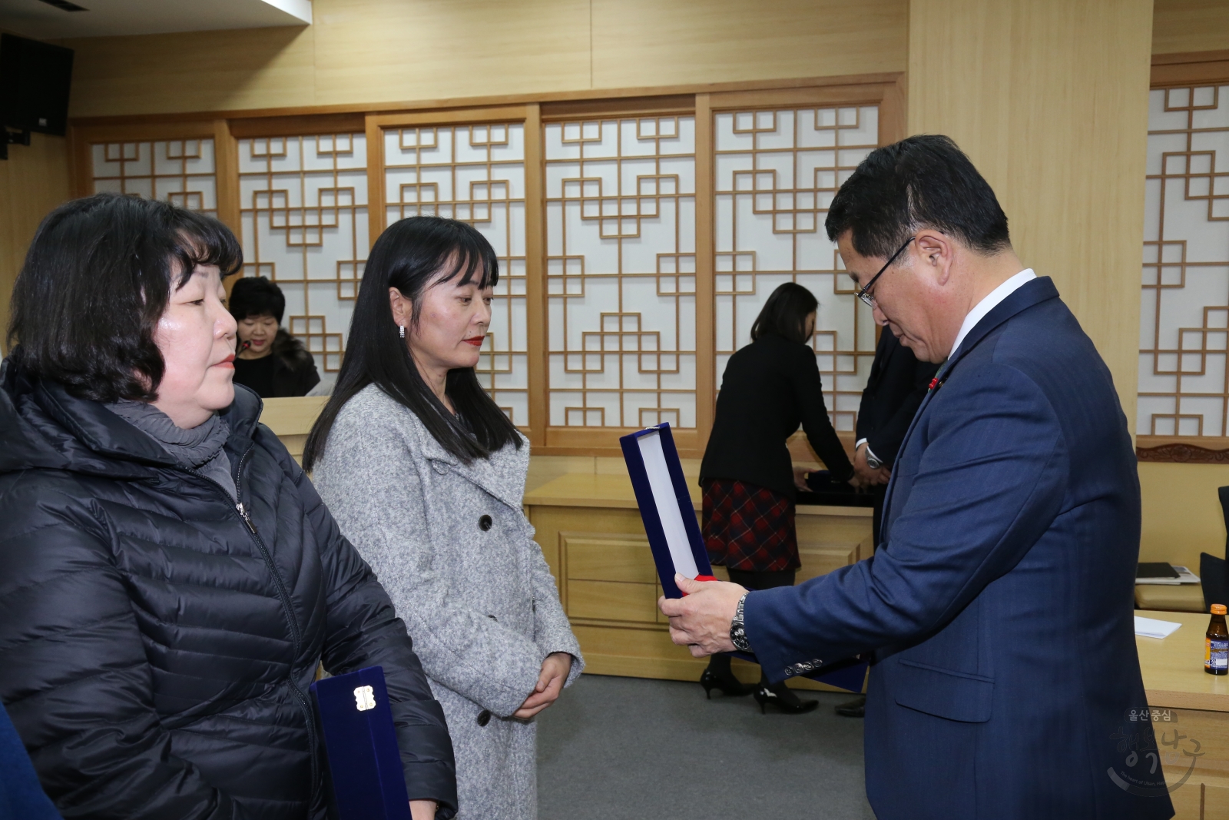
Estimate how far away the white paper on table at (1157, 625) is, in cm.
219.5
